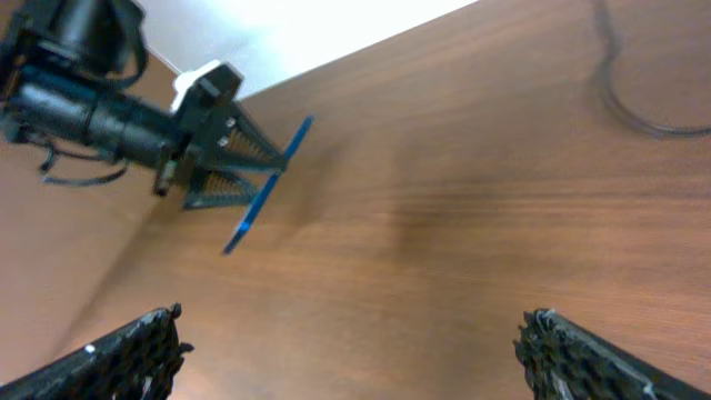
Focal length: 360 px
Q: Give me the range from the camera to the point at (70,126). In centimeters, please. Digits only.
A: 27.5
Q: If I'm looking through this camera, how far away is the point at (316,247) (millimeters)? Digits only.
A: 457
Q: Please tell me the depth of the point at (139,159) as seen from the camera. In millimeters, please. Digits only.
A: 299
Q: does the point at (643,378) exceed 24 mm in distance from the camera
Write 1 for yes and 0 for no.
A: 1
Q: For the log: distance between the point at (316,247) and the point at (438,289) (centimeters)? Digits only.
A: 18.4
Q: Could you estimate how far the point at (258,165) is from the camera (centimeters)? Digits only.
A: 31.3
